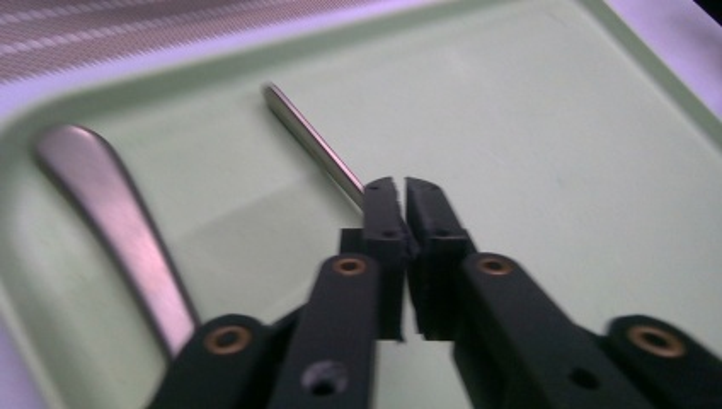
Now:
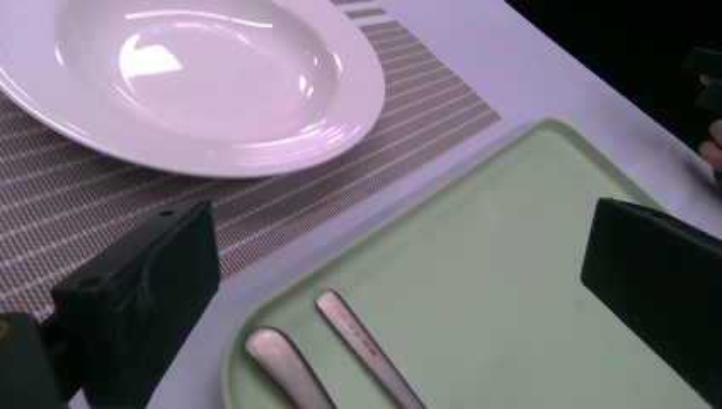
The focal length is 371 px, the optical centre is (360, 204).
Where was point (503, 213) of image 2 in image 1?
[479, 70]
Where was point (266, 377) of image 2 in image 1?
[68, 193]
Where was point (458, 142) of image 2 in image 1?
out of view
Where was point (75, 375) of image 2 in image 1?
on the gripper
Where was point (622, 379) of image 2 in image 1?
[600, 273]
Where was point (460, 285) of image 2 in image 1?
[399, 136]
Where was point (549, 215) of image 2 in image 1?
[542, 83]
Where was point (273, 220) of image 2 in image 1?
[140, 21]
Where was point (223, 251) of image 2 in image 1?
[51, 42]
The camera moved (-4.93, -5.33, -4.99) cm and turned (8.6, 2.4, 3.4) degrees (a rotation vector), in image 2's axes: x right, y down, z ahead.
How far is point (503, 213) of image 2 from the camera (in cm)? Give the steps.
In image 1: (479, 70)
Lens distortion: small
Corrected for the turn = (479, 70) rotated by (-8.6, -2.4, -3.4) degrees = (451, 125)
Disparity in y = 125 - 213 = -88 px
Pixels from centre = 125 - 204 = -79 px
Depth = (focal length * move down - pixels from centre * move ahead) / disparity = (371 * (-5.33) - (-79) * (-4.99)) / (-88) = (-1977.43 - 394.21) / (-88) = -2371.64 / (-88) = 27.0 cm
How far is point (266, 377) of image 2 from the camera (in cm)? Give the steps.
In image 1: (68, 193)
Lens distortion: small
Corrected for the turn = (68, 193) rotated by (-8.6, -2.4, -3.4) degrees = (40, 268)
Disparity in x = 40 - 266 = -226 px
Pixels from centre = 40 - 360 = -320 px
Depth = (focal length * move right - pixels from centre * move ahead) / disparity = (371 * (-4.93) - (-320) * (-4.99)) / (-226) = (-1829.03 - 1596.8) / (-226) = -3425.83 / (-226) = 15.2 cm
